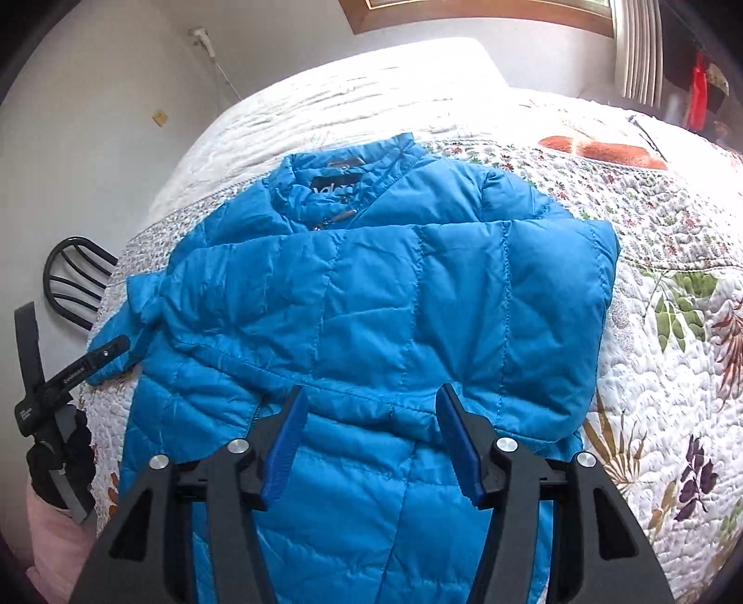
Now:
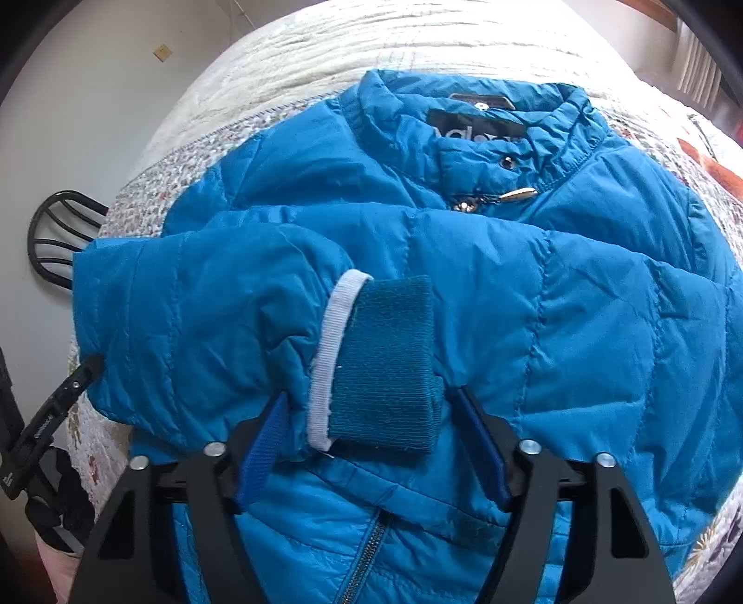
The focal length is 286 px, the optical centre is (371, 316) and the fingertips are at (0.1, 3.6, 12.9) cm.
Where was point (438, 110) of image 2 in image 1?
[318, 176]
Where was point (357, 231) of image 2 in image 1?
[259, 251]
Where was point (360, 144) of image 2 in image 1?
[272, 205]
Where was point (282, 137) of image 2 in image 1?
[236, 204]
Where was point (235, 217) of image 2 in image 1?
[206, 251]
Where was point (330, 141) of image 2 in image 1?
[257, 205]
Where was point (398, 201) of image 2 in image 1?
[285, 233]
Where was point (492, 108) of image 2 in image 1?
[350, 167]
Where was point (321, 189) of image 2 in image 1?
[252, 232]
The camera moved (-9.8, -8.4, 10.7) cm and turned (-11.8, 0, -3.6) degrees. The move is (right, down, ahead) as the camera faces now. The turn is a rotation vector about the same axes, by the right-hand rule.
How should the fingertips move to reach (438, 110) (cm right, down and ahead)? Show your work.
Same point in image 1: (318, 176)
Lens distortion: too large to triangulate
Depth by eye ~ 15.6 cm
Right of the camera ~ 4.6 cm
Down from the camera ~ -14.3 cm
Offset = (right, down, depth) - fingertips = (4.6, -14.3, 15.6) - (0.1, 3.6, 12.9) = (4.5, -17.9, 2.7) cm
Would closing now pinch that exact spot? no
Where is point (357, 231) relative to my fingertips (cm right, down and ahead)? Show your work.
Same point in image 1: (259, 251)
Lens distortion: too large to triangulate
Depth by eye ~ 13.6 cm
Right of the camera ~ -0.7 cm
Down from the camera ~ -4.2 cm
Offset = (right, down, depth) - fingertips = (-0.7, -4.2, 13.6) - (0.1, 3.6, 12.9) = (-0.8, -7.8, 0.7) cm
Would closing now pinch that exact spot? no
